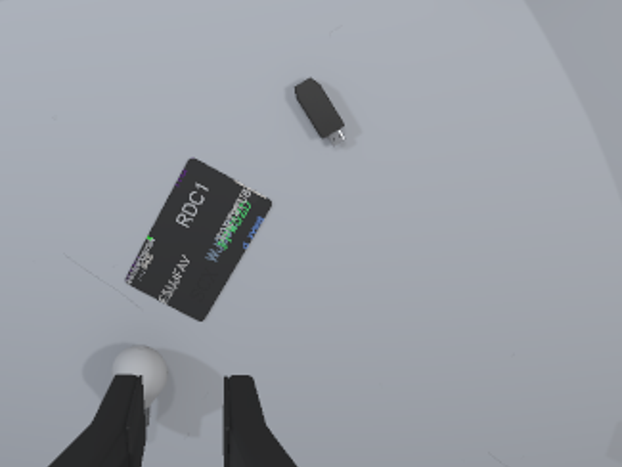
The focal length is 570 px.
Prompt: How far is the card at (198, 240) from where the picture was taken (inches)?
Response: 12.7 inches

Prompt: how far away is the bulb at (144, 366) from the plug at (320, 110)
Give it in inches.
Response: 6.9 inches

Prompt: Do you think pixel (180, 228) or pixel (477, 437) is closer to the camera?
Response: pixel (180, 228)

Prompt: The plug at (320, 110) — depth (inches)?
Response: 12.1 inches

